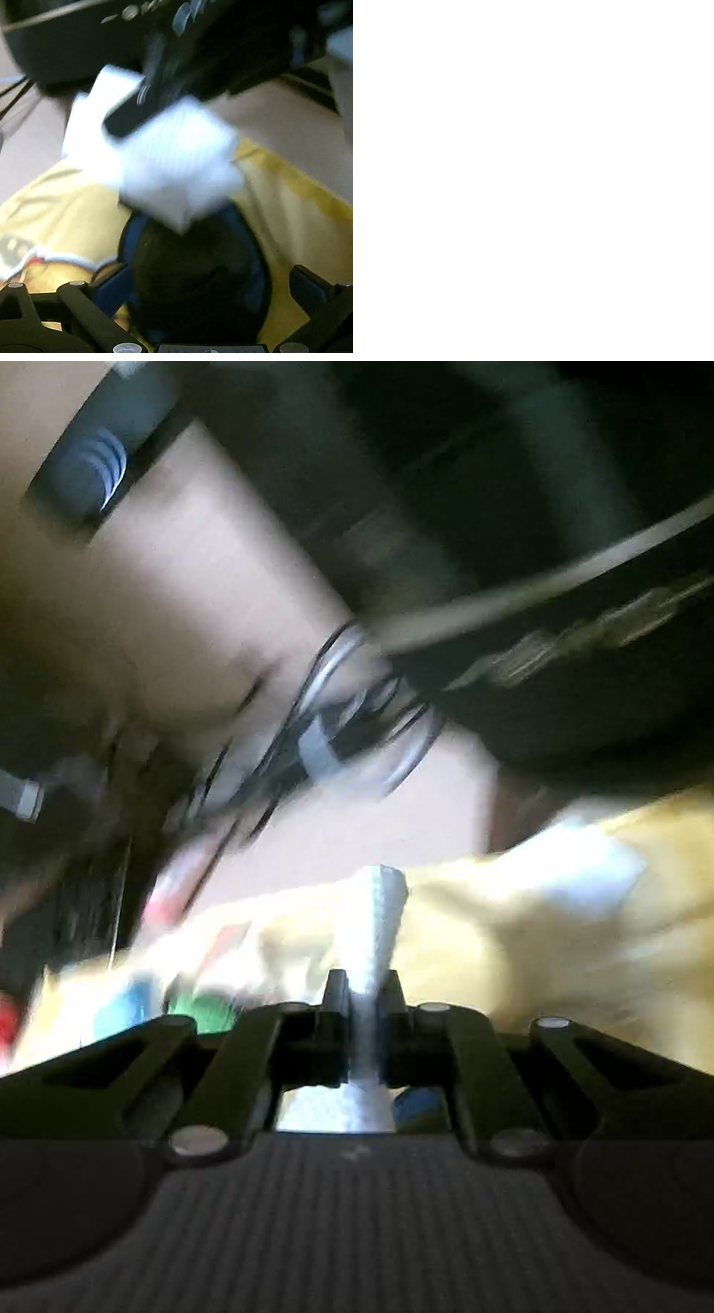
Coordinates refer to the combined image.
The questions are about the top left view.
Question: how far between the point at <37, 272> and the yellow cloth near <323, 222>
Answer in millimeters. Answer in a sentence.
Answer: The Euclidean distance from the point at <37, 272> to the yellow cloth near <323, 222> measures 224 millimeters.

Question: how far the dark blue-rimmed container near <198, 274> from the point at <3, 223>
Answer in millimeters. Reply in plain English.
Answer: Straight-line distance, the dark blue-rimmed container near <198, 274> to the point at <3, 223>: 193 millimeters.

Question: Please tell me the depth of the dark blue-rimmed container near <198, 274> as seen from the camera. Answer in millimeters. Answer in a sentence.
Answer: The range from the camera to the dark blue-rimmed container near <198, 274> is 160 millimeters.

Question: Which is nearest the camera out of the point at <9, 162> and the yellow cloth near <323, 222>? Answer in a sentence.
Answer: The point at <9, 162> and the yellow cloth near <323, 222> differ in depth, and the closer of them is the yellow cloth near <323, 222>.

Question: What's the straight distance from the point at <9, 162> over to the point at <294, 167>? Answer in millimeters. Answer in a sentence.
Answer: Measured point to point, the point at <9, 162> and the point at <294, 167> are 306 millimeters apart.

